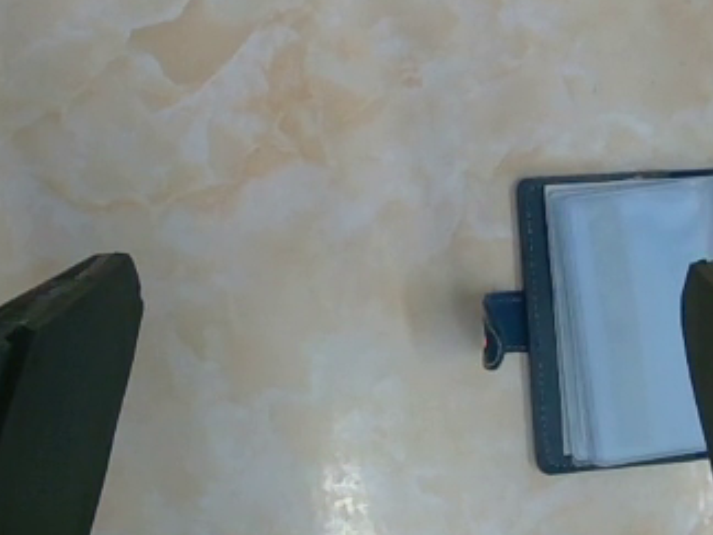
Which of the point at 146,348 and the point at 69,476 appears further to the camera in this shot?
the point at 146,348

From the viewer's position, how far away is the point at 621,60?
13.53 inches

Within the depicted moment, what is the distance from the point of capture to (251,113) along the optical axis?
334 millimetres

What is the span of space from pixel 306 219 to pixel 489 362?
81 millimetres

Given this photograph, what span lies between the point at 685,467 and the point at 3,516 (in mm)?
289

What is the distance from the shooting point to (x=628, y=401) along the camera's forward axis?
33.4cm

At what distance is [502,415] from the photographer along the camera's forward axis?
1.118 ft

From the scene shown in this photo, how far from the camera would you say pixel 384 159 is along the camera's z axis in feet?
1.11

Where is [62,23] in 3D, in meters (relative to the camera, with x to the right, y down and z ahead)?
(-0.102, -0.085, 0.330)

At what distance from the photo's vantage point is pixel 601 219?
33.4 cm

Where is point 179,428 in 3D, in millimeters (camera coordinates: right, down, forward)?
(-59, 54, 333)

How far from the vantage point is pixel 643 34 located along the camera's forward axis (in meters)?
0.34

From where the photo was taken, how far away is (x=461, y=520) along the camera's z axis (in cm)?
34.0

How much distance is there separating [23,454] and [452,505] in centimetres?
24.7

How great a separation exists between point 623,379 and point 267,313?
126 millimetres

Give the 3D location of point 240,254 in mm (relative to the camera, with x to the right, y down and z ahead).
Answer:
(-40, -5, 334)

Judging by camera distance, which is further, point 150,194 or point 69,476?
point 150,194

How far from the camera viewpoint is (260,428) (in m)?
0.34

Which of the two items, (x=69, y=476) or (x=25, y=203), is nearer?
(x=69, y=476)

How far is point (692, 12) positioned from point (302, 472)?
22.0cm

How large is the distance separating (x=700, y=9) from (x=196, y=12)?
0.616 ft
